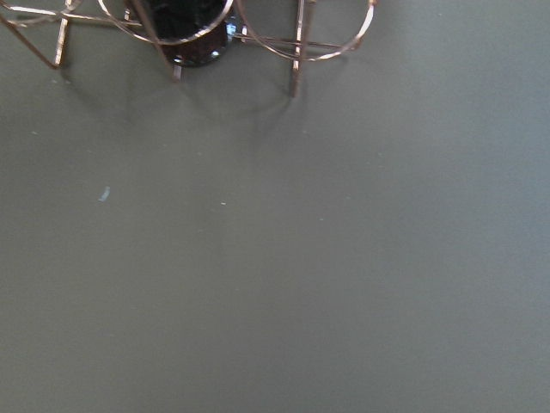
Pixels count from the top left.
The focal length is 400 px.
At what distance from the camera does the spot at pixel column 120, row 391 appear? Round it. 0.27 metres
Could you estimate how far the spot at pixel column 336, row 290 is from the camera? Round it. 0.29 metres
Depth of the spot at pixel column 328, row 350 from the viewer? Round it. 0.29 metres
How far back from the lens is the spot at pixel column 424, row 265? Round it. 0.30 metres
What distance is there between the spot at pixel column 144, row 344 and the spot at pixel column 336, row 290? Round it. 0.14 metres
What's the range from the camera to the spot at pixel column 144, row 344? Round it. 0.28 metres
